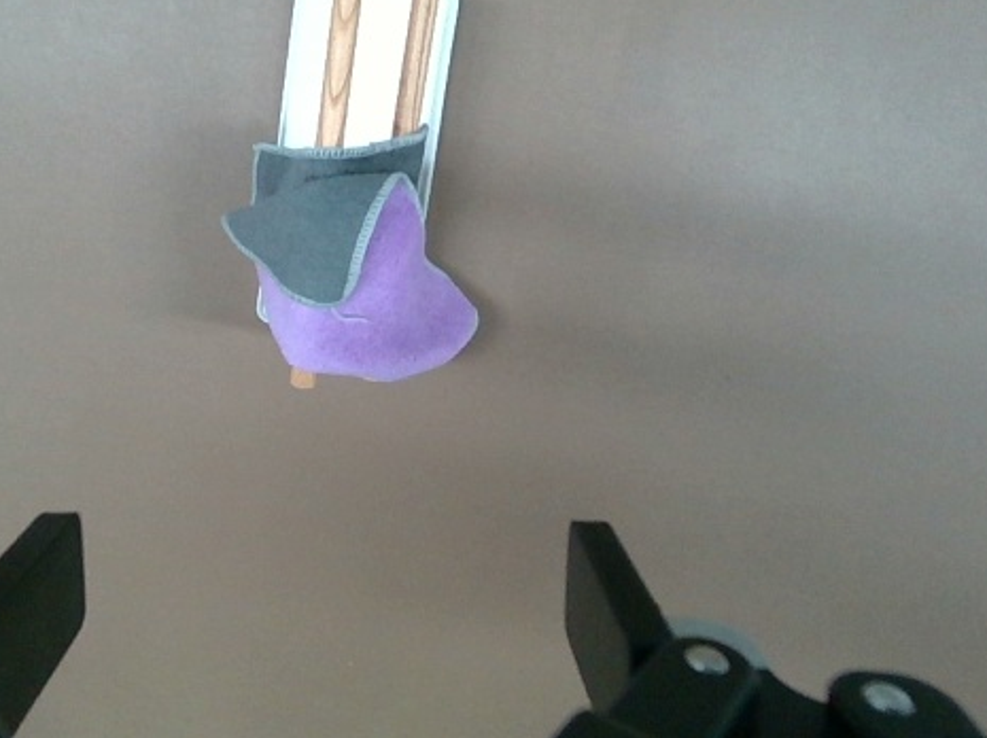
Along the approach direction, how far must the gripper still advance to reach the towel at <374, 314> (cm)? 29.4 centimetres
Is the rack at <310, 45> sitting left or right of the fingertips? left
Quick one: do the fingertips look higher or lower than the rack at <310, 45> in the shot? lower
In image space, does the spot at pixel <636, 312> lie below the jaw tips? no
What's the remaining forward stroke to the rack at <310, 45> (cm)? 39.3 centimetres
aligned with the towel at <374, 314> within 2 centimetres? yes
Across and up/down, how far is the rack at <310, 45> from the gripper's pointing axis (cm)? left: 3.6 centimetres, up: 16.6 centimetres
